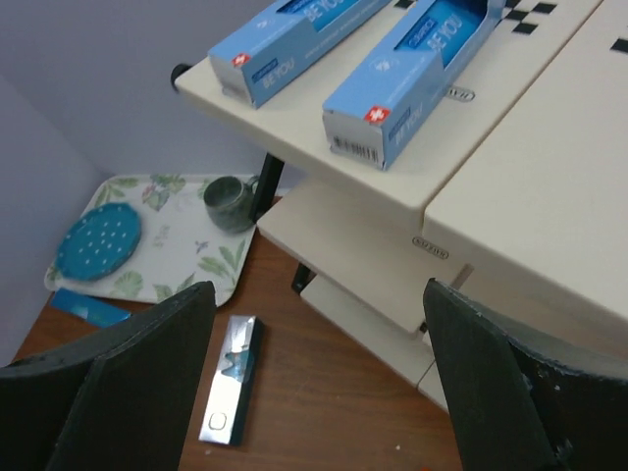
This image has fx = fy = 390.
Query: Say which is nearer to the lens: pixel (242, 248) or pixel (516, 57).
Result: Pixel (516, 57)
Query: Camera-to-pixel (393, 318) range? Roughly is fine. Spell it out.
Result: Fifteen inches
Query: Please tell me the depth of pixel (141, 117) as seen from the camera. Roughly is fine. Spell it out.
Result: Thirty inches
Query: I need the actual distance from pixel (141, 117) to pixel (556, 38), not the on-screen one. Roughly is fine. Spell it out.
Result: Twenty-nine inches
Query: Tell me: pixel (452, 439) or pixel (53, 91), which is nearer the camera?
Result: Pixel (452, 439)
